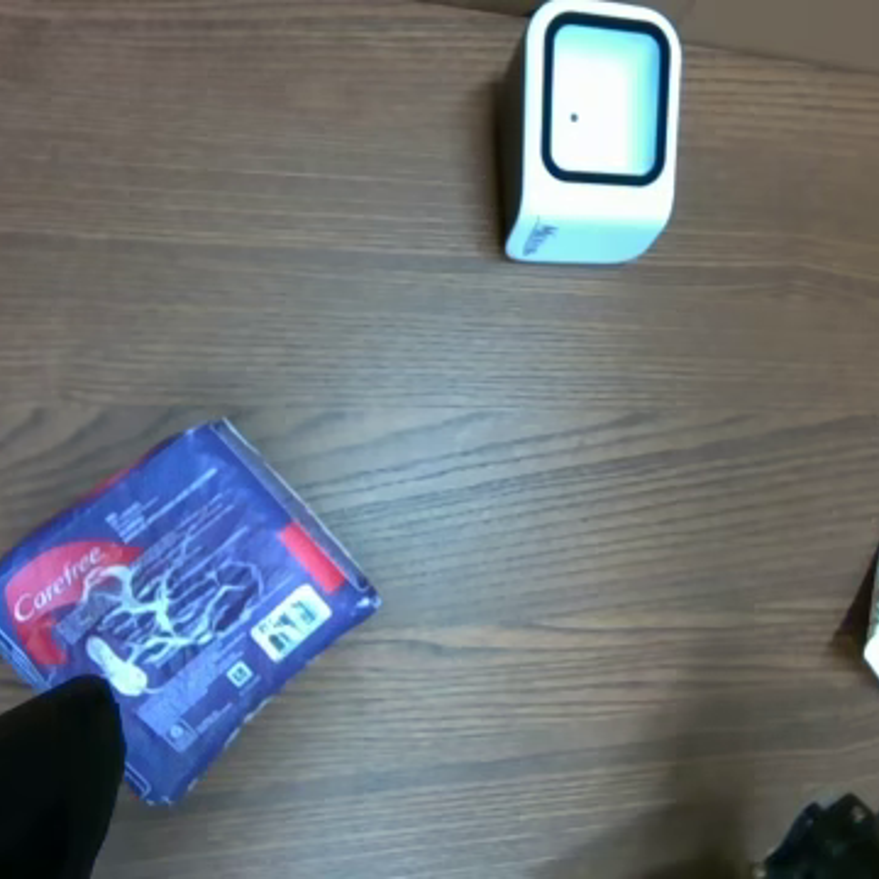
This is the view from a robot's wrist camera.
Aligning the TCP with the small white scanner requires a shift to the right.
The TCP, moving up or down in the tool frame to center on the small white scanner, needs to go 4.4 cm up.
